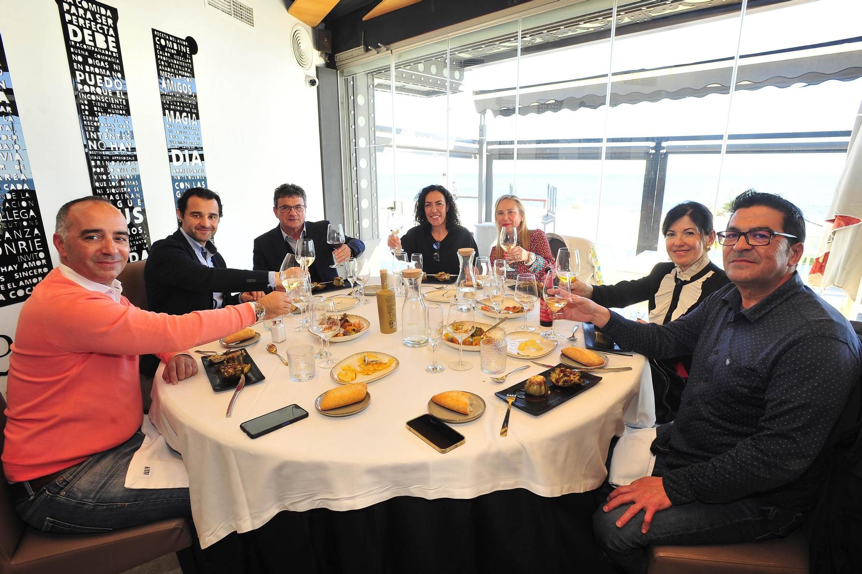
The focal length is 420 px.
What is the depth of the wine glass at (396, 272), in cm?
275.4
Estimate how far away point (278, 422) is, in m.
1.211
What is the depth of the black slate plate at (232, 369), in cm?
147.1
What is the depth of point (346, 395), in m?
1.271
